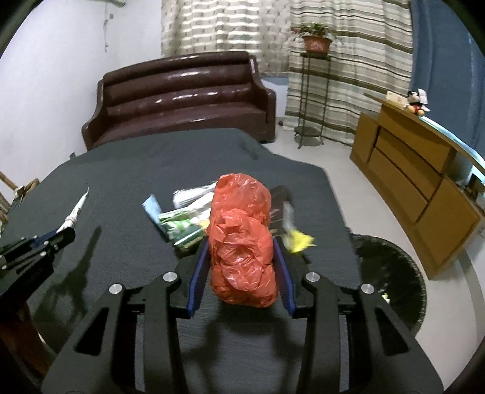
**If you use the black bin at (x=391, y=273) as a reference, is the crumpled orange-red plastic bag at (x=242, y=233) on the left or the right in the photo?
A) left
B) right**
A

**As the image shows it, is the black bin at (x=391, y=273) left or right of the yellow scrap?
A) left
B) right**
B

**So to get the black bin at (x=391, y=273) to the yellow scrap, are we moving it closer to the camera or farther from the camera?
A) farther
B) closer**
B

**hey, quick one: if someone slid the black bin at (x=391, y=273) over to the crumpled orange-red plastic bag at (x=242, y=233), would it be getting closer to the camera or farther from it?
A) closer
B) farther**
A

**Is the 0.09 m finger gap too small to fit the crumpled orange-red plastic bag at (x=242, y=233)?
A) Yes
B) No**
B

